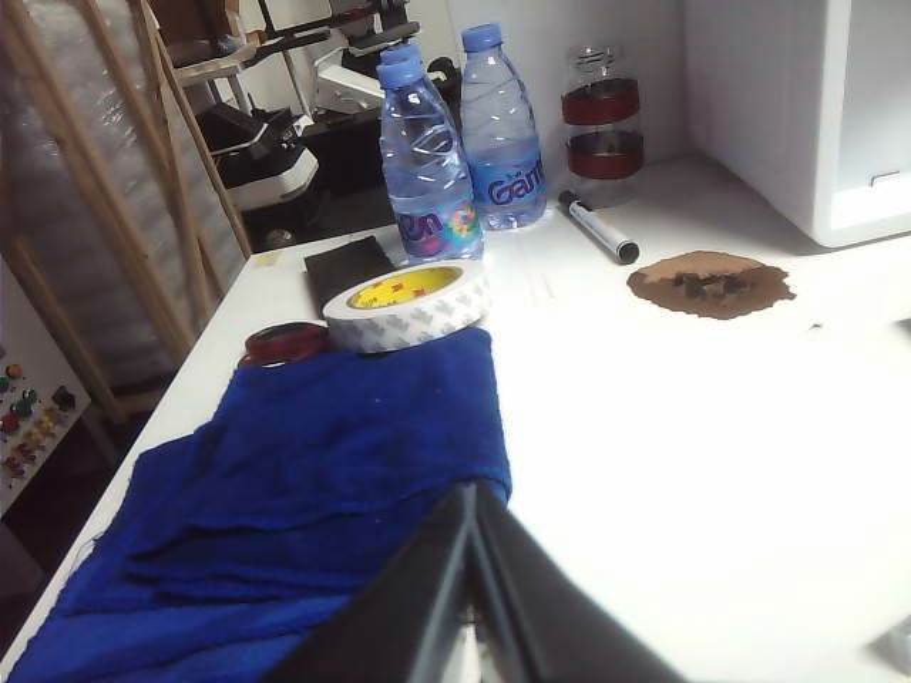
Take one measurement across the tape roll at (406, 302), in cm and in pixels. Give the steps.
Real span ≈ 11.3 cm
Edges: (330, 333), (487, 281)
Span in the image = √((487 - 330)² + (333 - 281)²) = 165 px
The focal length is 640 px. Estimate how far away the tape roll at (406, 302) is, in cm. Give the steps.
Distance from the camera = focal length · real span / span in the image = 640 · 11.3 / 165 = 43.8 cm
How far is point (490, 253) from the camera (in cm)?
53.9
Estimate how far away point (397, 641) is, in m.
0.06
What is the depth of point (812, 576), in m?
0.25
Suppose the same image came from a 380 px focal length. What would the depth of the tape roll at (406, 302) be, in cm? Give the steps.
Distance from the camera = focal length · real span / span in the image = 380 · 11.3 / 165 = 26.0 cm
